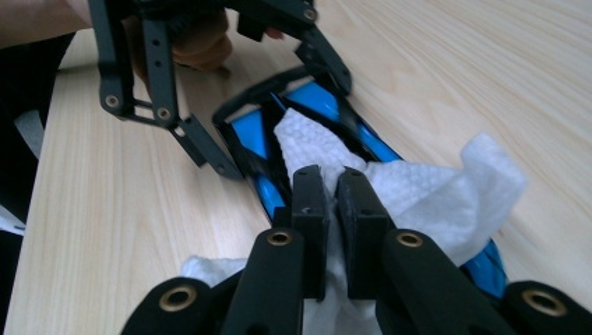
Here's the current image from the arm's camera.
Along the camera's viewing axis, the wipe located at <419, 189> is 10 cm out.
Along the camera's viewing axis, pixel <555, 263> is 12 cm out.
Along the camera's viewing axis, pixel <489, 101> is 17 cm out.
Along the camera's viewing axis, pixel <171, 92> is 14 cm out.
